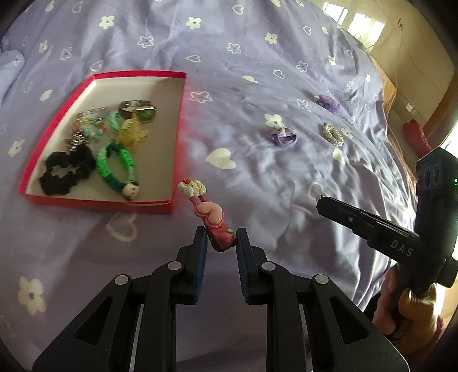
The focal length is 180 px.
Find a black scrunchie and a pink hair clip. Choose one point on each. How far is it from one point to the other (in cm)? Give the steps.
Black scrunchie: pixel (82, 159), depth: about 16.4 cm
Pink hair clip: pixel (221, 237), depth: about 11.5 cm
Offset in the image plane: about 18.3 cm
Depth offset = 16.4 - 11.5 = 4.9 cm
Distance = sqrt(offset in the image plane^2 + depth offset^2) = sqrt(18.3^2 + 4.9^2) = 18.9 cm
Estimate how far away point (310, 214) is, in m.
0.190
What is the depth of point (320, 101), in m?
0.408
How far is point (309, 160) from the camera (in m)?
0.260
